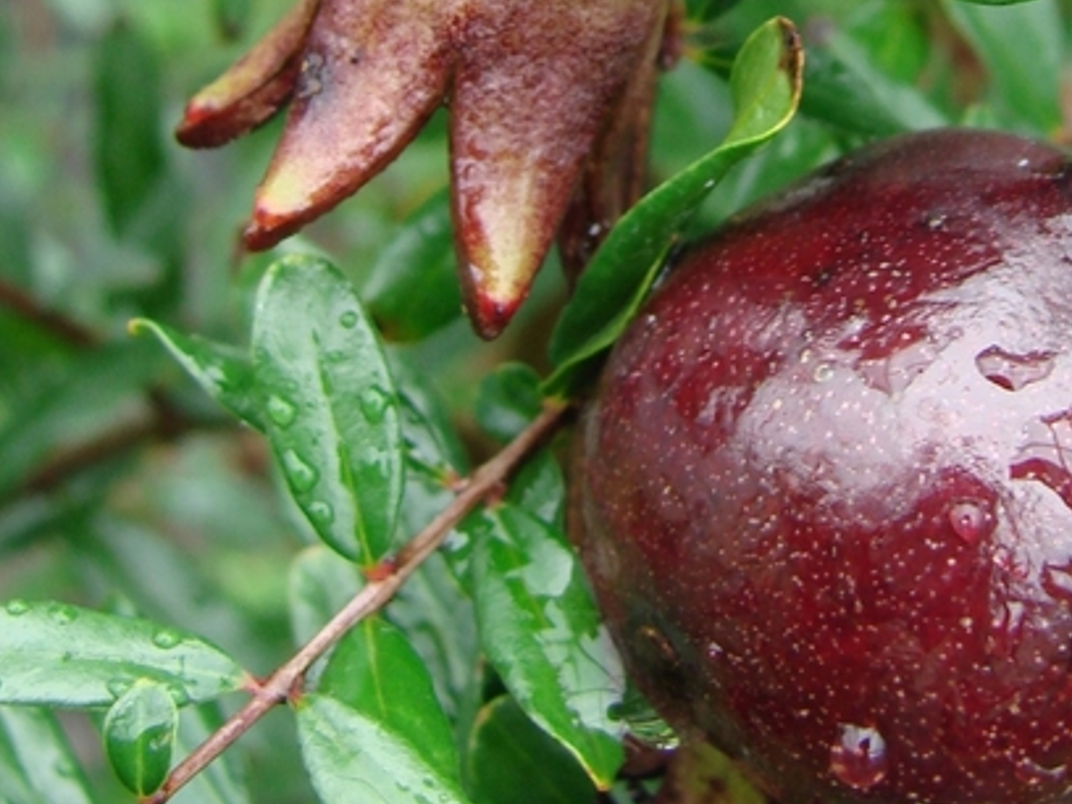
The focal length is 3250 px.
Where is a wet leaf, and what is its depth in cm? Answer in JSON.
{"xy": [673, 206], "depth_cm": 18.7}
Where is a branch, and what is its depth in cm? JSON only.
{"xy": [345, 621], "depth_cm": 19.2}
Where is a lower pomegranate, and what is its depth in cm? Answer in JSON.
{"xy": [944, 495], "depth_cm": 17.4}
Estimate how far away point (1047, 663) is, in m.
0.174
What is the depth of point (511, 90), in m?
0.187
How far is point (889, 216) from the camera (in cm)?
18.4
